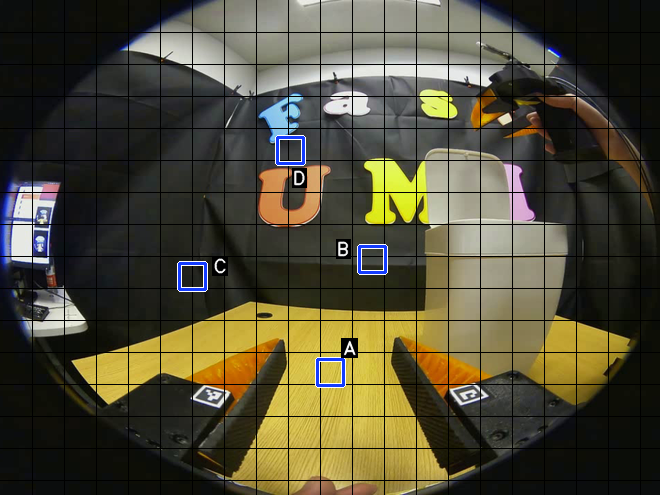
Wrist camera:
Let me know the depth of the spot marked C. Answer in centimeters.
74.6 cm
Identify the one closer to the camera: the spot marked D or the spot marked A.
the spot marked A
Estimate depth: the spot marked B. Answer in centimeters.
73.5 cm
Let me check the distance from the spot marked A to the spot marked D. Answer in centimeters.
93.6 cm
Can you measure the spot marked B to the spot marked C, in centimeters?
70.1 cm
